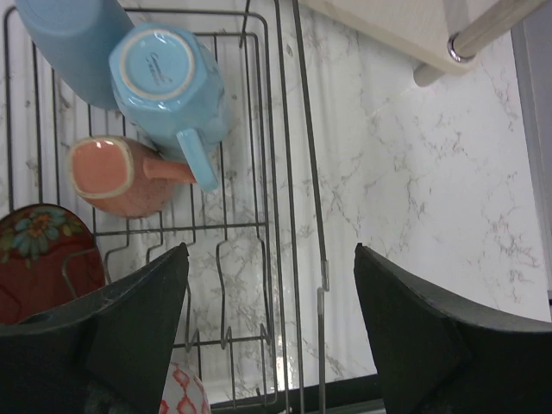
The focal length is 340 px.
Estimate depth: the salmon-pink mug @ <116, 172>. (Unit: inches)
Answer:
9.0 in
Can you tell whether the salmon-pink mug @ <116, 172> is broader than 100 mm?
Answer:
no
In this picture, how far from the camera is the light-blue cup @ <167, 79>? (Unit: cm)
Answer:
21.3 cm
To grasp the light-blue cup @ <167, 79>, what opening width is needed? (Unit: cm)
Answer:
6.9 cm
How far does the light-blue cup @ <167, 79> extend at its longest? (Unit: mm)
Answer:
105 mm
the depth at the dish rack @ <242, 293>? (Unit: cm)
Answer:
34.5 cm
